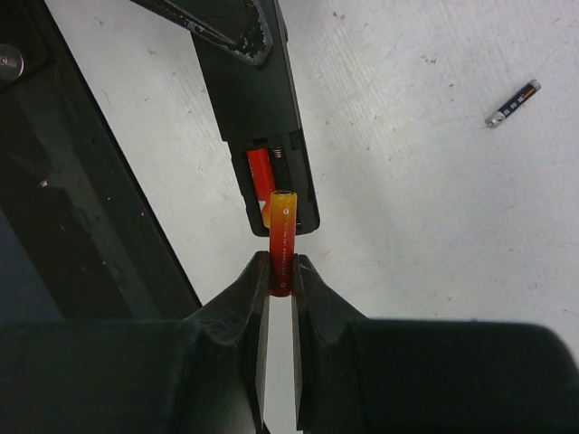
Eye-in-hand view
Q1. I'd like the distance from the camera to pixel (x=242, y=246). Give it in cm.
A1. 31.8 cm

Q2. How far away from the viewer does pixel (x=411, y=381) sit, in cm?
A2. 3.0 cm

Q3. Pixel (x=411, y=381) to pixel (x=263, y=233), how far, in cm?
A3. 16.1 cm

